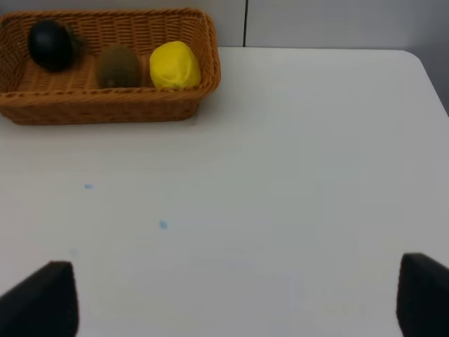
How much further along its pointing direction must the tool tip go to reach the level of the orange basket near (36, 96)?
=> about 371 millimeters
would 300 millimeters of forward travel leave the gripper short of the lemon
(yes/no)
=> yes
Please report the left/right offset of the lemon from the gripper.
=> left by 64 millimeters
which way to nudge the arm for the orange basket, left or right
=> left
